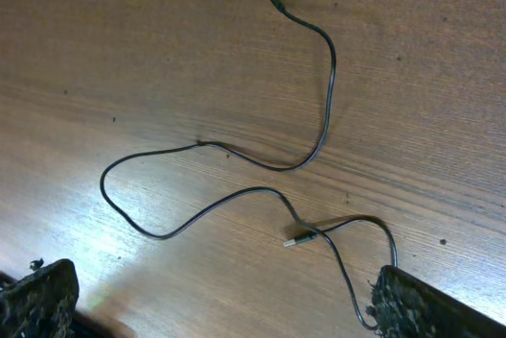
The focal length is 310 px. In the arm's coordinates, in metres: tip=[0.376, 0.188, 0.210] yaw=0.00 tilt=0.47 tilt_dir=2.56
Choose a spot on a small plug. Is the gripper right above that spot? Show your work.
Small plug: at (296, 241)
Spot straight below the gripper: (322, 164)
Offset right in the image: about -0.021 m
Offset up in the image: about -0.080 m
Image right, in the arm's axes = (cos(yaw), sin(yaw)) = (cos(0.00), sin(0.00)) = (1.000, 0.000)
Image up, in the arm's axes = (-sin(yaw), cos(yaw)) = (0.000, 1.000)
Move = offset right * image right + offset up * image up = -0.021 * (1.000, 0.000) + (-0.080) * (0.000, 1.000) = (-0.021, -0.080) m
New position = tip + move = (0.376, 0.188) + (-0.021, -0.080) = (0.355, 0.108) m
Length of the move = sqrt((-0.021)^2 + (-0.080)^2) = 0.083 m
Lined up (within 0.02 m)? 0.083 >= 0.02, so no
